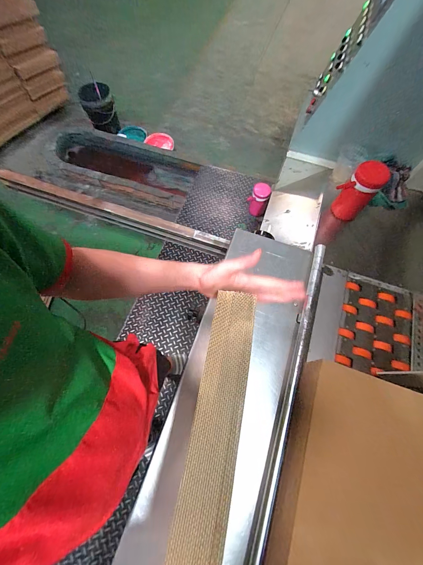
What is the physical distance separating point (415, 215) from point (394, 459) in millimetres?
1032

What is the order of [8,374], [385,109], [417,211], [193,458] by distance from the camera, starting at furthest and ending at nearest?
[417,211]
[385,109]
[193,458]
[8,374]

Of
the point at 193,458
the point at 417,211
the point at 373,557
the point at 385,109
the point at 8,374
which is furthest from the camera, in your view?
the point at 417,211

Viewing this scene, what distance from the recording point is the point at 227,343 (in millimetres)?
387

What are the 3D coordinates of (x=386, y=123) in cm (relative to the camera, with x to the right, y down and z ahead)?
(74.2, -67.7, 103.9)

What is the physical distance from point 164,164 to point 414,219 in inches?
89.40

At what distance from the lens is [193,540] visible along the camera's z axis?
0.307 metres

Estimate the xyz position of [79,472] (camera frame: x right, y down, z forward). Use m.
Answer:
(-0.153, 0.219, 0.294)

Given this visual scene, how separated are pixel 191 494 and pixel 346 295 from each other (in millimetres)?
900

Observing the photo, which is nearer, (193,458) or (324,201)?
(193,458)

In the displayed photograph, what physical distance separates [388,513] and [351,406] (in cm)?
23.7

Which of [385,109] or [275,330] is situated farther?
[385,109]

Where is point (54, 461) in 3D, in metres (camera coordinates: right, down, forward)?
(-0.165, 0.186, 0.265)

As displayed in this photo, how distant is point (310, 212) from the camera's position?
1195 millimetres

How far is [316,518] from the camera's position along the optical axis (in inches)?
26.01

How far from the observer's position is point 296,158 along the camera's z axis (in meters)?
1.309

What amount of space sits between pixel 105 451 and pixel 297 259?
0.772 metres

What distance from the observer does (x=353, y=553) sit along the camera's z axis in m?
0.609

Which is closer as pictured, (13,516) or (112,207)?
(13,516)

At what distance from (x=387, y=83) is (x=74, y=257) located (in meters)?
1.253

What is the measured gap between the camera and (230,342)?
38.7 cm

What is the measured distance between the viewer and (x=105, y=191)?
2.390 metres

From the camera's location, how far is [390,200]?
118.6 cm
